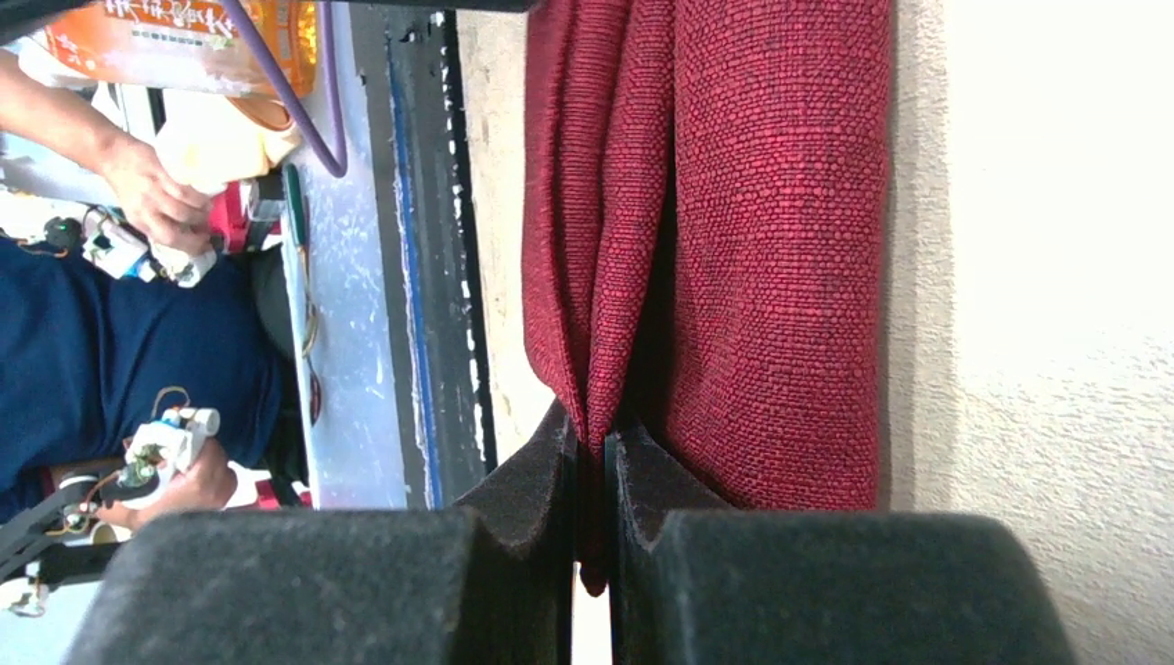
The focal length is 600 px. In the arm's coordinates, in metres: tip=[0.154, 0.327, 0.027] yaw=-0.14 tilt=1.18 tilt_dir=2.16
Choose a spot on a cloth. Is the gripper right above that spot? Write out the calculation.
Cloth: pixel (706, 104)
Where the gripper would land: (628, 398)
Gap right in the picture ~ 0.046 m
Gap up in the picture ~ 0.061 m
Picture right, in the arm's axes = (cos(yaw), sin(yaw)) = (cos(-0.14), sin(-0.14)) = (0.990, -0.140)
Picture up, in the arm's axes = (-sin(yaw), cos(yaw)) = (0.140, 0.990)
Move = gap right * picture right + gap up * picture up = 0.046 * (0.990, -0.140) + 0.061 * (0.140, 0.990) = (0.054, 0.054) m
Goal = tip + move = (0.154, 0.327) + (0.054, 0.054) = (0.208, 0.381) m
Length of the move = sqrt(0.054**2 + 0.054**2) = 0.076 m
Lined up (within 0.02 m)? 0.076 >= 0.02, so no
